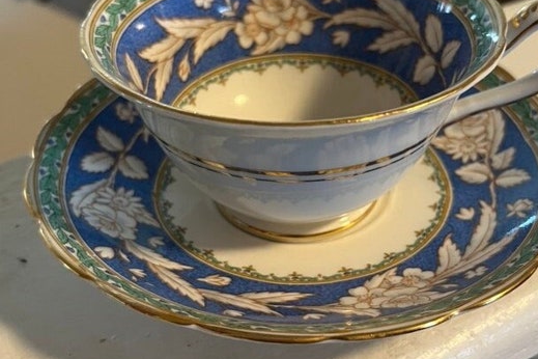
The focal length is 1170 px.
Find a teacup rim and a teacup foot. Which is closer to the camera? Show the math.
Teacup rim: pixel (270, 123), depth ≈ 25.4 cm
Teacup foot: pixel (301, 228), depth ≈ 29.3 cm
Comparison: 25.4 < 29.3
Closer to the camera: teacup rim
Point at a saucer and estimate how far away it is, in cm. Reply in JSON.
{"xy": [312, 281], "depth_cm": 27.8}
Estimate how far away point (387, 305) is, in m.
0.266
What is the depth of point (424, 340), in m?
0.272
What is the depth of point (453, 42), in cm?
30.3
